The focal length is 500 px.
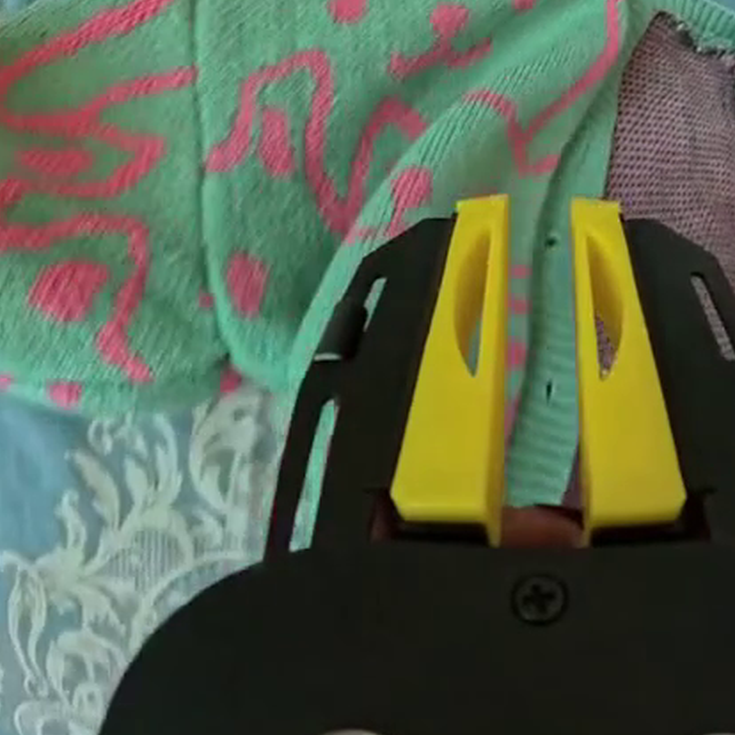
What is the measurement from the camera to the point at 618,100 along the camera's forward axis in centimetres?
24.9

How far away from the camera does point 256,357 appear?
0.661ft

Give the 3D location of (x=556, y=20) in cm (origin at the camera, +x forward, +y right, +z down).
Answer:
(20.9, 9.3, -18.5)

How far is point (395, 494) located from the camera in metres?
0.073

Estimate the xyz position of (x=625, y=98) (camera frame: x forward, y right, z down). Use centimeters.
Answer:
(25.3, 15.9, -16.7)

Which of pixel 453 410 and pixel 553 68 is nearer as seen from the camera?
pixel 453 410

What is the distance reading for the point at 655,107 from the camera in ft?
0.857

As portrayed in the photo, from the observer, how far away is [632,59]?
25.0cm

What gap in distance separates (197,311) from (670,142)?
30.5cm

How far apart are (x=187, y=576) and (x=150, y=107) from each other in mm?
207

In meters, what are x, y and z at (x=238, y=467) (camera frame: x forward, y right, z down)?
(0.238, -0.061, 0.047)

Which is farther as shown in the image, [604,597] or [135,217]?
[135,217]

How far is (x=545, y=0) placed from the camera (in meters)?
0.208

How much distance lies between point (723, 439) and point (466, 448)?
1.52 inches

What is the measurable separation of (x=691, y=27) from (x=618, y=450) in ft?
1.211

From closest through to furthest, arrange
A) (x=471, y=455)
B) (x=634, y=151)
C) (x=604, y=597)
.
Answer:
(x=604, y=597)
(x=471, y=455)
(x=634, y=151)

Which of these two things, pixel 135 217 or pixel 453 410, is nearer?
pixel 453 410

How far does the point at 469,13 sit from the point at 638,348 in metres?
0.212

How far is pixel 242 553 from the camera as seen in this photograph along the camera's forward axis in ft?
0.798

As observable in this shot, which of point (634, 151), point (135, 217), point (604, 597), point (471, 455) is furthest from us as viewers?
point (634, 151)

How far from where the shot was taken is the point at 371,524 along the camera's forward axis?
7.1cm

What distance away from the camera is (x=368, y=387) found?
0.281ft

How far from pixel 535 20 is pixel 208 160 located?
183 mm
